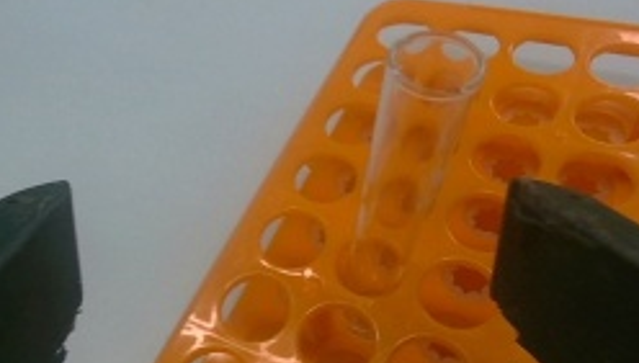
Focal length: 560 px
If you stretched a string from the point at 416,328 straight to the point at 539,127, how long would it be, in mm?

73 mm

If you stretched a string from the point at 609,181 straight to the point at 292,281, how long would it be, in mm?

89 mm

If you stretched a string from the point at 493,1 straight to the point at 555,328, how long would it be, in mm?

231 mm

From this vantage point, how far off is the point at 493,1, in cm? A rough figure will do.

29 cm

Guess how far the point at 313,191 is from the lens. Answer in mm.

168 mm

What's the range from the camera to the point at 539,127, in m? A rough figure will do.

0.17 m

